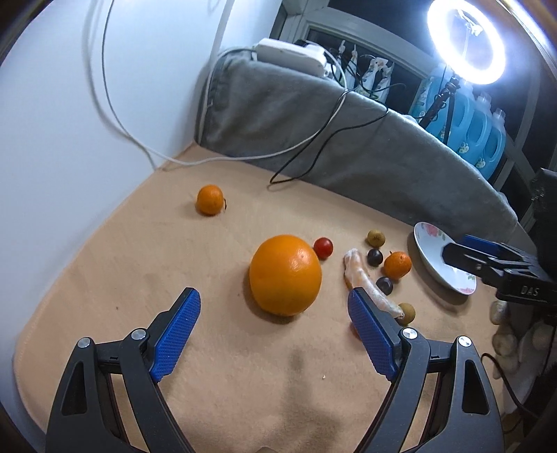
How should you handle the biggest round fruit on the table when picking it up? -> Grip it gently around its sides.
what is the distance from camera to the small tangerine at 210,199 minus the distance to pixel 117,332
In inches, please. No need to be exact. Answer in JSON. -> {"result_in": 5}
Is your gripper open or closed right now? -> It is open.
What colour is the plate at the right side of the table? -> The plate is white.
